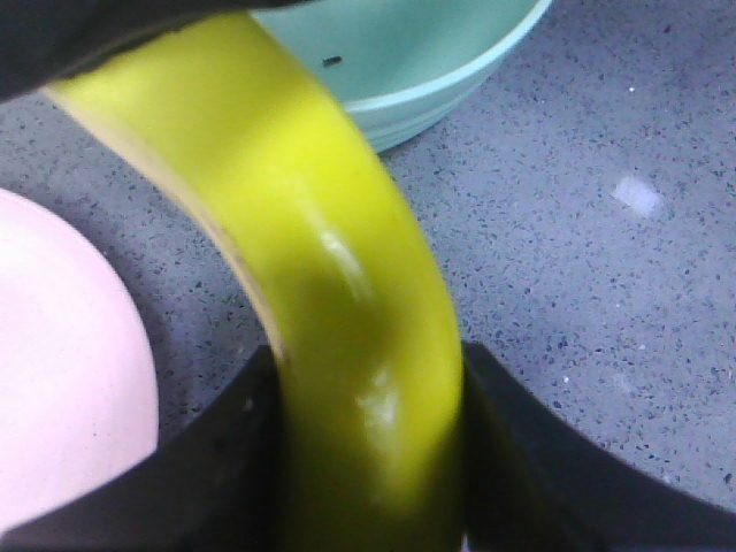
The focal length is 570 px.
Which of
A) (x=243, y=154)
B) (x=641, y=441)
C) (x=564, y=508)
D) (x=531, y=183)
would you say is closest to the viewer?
(x=564, y=508)

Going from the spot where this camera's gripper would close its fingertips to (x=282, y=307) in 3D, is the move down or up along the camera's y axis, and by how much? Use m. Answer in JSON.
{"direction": "up", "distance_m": 0.024}

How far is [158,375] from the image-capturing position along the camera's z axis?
220mm

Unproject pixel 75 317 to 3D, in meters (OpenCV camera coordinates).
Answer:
(-0.109, 0.024, 0.213)

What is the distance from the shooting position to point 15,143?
0.807ft

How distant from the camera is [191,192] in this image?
9.4 cm

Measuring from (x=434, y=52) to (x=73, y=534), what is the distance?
24.7 cm

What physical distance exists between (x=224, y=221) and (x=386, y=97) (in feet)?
0.292

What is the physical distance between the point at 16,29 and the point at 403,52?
8.78 inches

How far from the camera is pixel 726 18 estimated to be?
1.060ft

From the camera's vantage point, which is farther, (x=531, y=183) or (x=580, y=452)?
(x=531, y=183)

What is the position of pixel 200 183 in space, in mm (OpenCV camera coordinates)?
(-27, -11, 93)

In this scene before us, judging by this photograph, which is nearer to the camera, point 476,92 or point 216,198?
point 216,198

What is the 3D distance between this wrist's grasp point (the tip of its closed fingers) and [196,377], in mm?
125

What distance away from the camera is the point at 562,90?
29.3cm

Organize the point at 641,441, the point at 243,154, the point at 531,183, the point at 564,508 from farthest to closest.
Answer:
the point at 531,183 > the point at 641,441 > the point at 243,154 > the point at 564,508

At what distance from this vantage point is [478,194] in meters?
0.264

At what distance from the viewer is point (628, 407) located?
0.238 m

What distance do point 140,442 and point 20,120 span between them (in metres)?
0.154

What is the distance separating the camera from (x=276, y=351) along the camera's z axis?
0.323 ft

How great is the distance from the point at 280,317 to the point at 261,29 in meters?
0.050

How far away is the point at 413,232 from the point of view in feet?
0.327

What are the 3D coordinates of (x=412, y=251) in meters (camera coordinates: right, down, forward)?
(0.008, 0.000, 0.098)

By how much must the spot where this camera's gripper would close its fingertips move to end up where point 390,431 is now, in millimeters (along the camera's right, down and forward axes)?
(4, -5, -27)

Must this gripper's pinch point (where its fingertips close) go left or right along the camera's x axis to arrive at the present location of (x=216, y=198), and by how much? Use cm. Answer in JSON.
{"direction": "left", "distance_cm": 2.4}

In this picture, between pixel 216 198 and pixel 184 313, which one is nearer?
pixel 216 198

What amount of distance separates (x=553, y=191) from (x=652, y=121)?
7.2 centimetres
